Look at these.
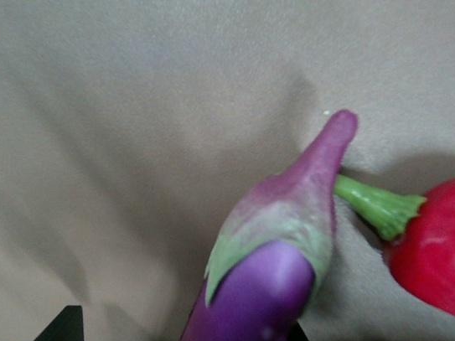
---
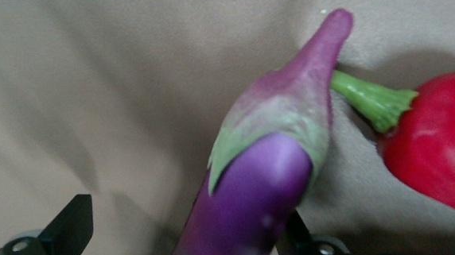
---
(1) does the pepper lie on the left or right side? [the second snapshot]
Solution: right
